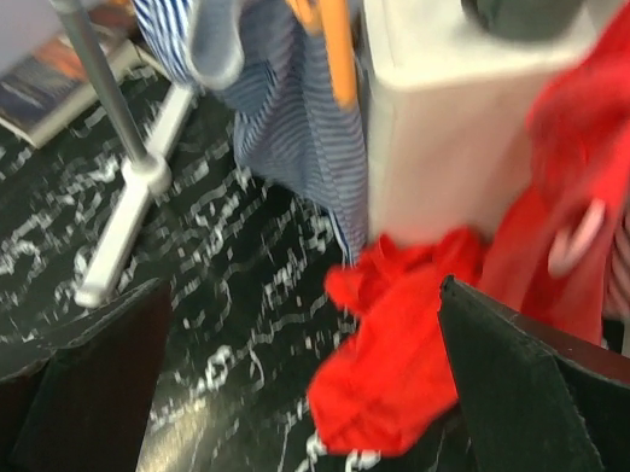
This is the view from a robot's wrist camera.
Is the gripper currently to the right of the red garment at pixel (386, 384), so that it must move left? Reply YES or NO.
NO.

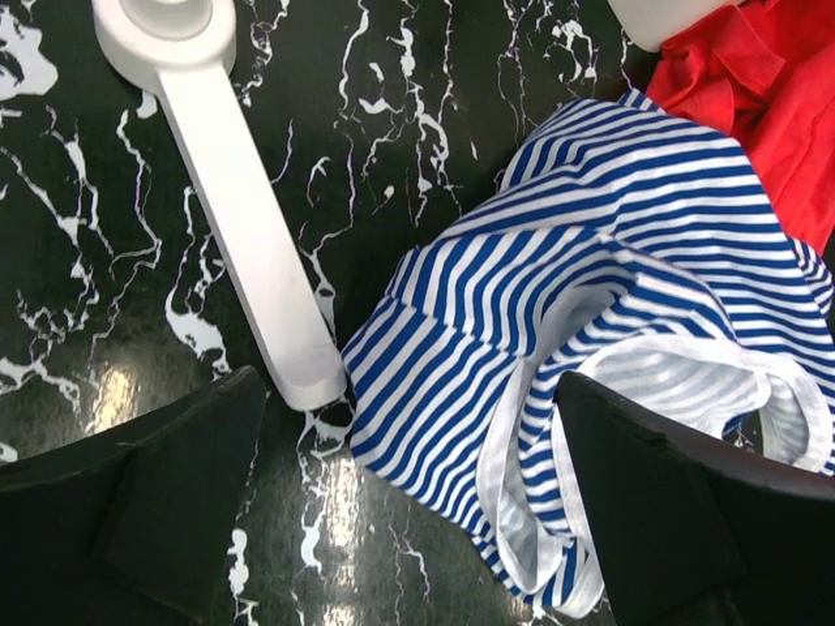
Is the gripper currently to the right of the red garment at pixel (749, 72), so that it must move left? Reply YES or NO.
NO.

